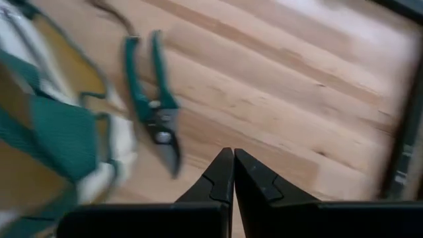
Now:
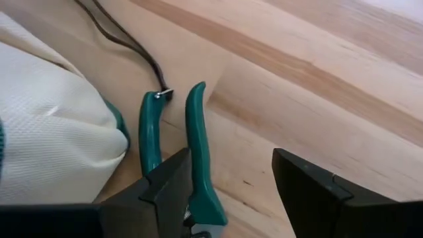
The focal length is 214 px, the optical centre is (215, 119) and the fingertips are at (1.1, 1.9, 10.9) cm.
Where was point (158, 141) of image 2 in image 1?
[137, 66]
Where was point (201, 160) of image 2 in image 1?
[162, 69]
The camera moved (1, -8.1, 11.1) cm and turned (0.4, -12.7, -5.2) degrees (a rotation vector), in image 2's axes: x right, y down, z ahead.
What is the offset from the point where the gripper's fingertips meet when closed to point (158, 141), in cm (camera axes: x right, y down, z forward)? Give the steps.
In image 1: (137, 66)
Lens distortion: small
Without the rotation = (137, 66) rotated by (-0.4, 12.7, 5.2) degrees = (192, 66)
Disparity in y = 66 - 141 = -75 px
Pixels from centre = 66 - 119 = -53 px
Depth = (focal length * move down - pixels from centre * move ahead) / disparity = (214 * (-8.1) - (-53) * 11.1) / (-75) = (-1733.4 - (-588.3)) / (-75) = -1145.1 / (-75) = 15.3 cm
Right of the camera = (x - centre x) * depth / focal length = (158 - 215) * 15.3 / 214 = -4.1 cm
Down from the camera = (y - centre y) * depth / focal length = (141 - 119) * 15.3 / 214 = 1.6 cm
Offset = (right, down, depth) - fingertips = (-4.1, 1.6, 15.3) - (1.1, 1.9, 10.9) = (-5.2, -0.3, 4.4) cm
Between the fingers? no
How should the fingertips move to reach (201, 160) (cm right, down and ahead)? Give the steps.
In image 1: (162, 69)
Lens distortion: small
Without the rotation = (162, 69) rotated by (-0.4, 12.7, 5.2) degrees = (215, 70)
Disparity in y = 70 - 160 = -90 px
Pixels from centre = 70 - 119 = -49 px
Depth = (focal length * move down - pixels from centre * move ahead) / disparity = (214 * (-8.1) - (-49) * 11.1) / (-90) = (-1733.4 - (-543.9)) / (-90) = -1189.5 / (-90) = 13.2 cm
Right of the camera = (x - centre x) * depth / focal length = (201 - 215) * 13.2 / 214 = -0.9 cm
Down from the camera = (y - centre y) * depth / focal length = (160 - 119) * 13.2 / 214 = 2.5 cm
Offset = (right, down, depth) - fingertips = (-0.9, 2.5, 13.2) - (1.1, 1.9, 10.9) = (-2.0, 0.6, 2.3) cm
Between the fingers? no
